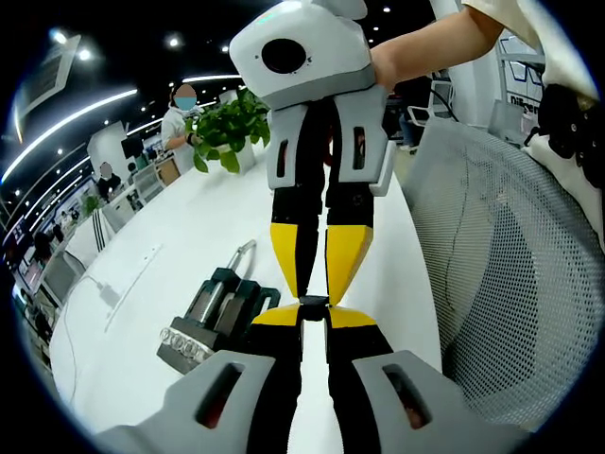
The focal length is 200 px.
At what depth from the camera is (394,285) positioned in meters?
0.215

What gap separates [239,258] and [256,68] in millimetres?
239

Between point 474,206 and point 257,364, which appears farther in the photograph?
point 474,206

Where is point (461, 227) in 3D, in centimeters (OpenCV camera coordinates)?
(19.2, 0.8, 20.1)

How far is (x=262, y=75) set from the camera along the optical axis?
9.2cm

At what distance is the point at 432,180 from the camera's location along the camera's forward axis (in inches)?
10.83

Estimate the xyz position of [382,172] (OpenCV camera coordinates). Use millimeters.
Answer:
(38, -26, 98)

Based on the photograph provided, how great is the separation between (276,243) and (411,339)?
0.164m

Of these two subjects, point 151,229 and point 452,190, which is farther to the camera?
point 151,229

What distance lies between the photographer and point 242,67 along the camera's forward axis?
8.7 centimetres

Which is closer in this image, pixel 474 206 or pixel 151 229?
pixel 474 206

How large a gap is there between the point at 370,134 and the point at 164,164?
4.881 meters

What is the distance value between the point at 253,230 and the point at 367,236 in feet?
1.025

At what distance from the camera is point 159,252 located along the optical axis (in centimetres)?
40.1

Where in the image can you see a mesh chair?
(510,284)

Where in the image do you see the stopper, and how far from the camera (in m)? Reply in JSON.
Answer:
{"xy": [314, 301], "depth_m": 0.113}

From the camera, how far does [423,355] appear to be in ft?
0.453

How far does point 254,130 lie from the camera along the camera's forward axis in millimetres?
677

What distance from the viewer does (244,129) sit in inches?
25.09
